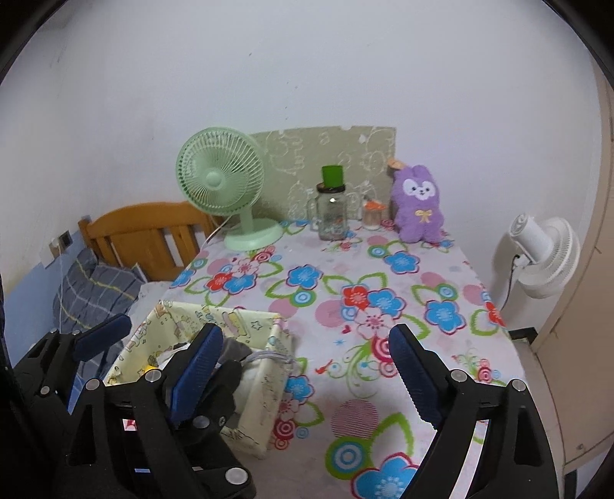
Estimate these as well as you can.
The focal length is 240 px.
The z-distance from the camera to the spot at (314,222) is 71.7 cm.
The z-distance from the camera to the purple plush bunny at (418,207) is 53.6 cm.
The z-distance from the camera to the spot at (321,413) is 25.2 cm.
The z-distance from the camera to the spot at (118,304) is 71.5 cm.
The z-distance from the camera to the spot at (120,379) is 20.2 cm.
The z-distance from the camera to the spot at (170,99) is 54.4 cm.
